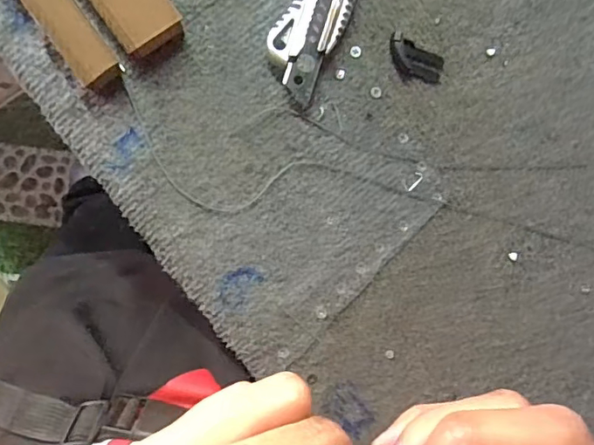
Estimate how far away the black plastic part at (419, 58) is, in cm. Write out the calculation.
Edges: (389, 47), (440, 76)
Actual size ~ 3.6 cm
Size in pixels = sqrt((440 - 389)**2 + (76 - 47)**2) = 59 px
Focal length ~ 530 px
Depth = focal length * actual size / size in pixels = 530 * 3.6 / 59 = 32.3 cm
